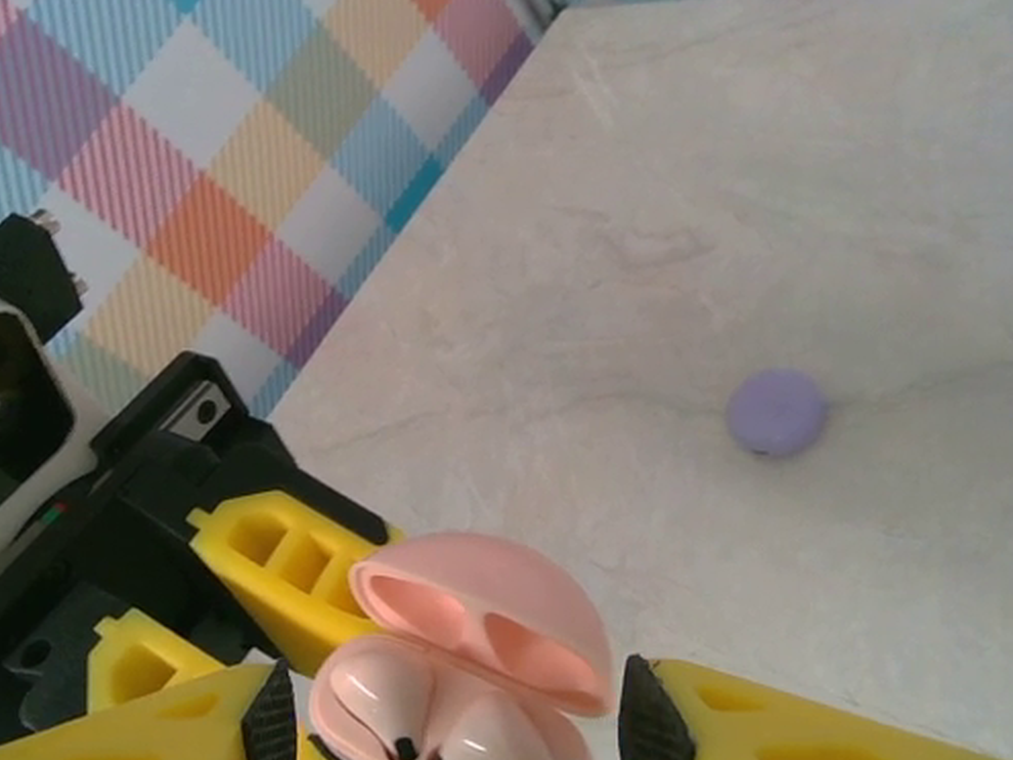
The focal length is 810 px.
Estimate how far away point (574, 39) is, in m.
0.765
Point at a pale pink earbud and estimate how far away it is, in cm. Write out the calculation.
Location: (496, 750)
Endpoints: (447, 736), (548, 752)
Apparent size = √((548 − 447)² + (752 − 736)²) = 102 px
Physical size ≈ 1.5 cm
Depth = focal length × physical size / apparent size = 810 × 1.5 / 102 = 11.9 cm
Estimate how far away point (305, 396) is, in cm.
72.0
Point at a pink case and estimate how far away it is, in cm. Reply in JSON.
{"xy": [500, 621], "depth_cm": 12.4}
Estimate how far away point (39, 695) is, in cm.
14.1
